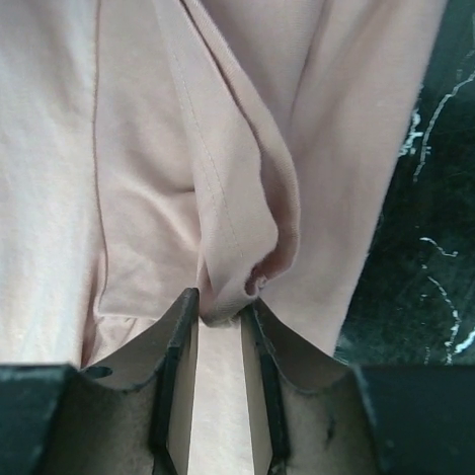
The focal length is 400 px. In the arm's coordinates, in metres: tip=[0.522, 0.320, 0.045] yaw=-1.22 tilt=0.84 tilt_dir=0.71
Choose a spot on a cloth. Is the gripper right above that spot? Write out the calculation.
Cloth: at (170, 146)
Where the gripper would land: (220, 297)
Gap right in the picture ≈ -0.024 m
Gap up in the picture ≈ 0.060 m
Picture right, in the arm's axes = (cos(yaw), sin(yaw)) = (cos(-1.22), sin(-1.22)) = (0.344, -0.939)
Picture up, in the arm's axes = (-sin(yaw), cos(yaw)) = (0.939, 0.344)
Move = gap right · picture right + gap up · picture up = -0.024 · (0.344, -0.939) + 0.060 · (0.939, 0.344) = (0.048, 0.043) m
Goal = tip + move = (0.522, 0.320) + (0.048, 0.043) = (0.570, 0.363) m
Length of the move = √(0.048² + 0.043²) = 0.064 m
Lined up (within 0.02 m)? 0.064 ≥ 0.02, so no
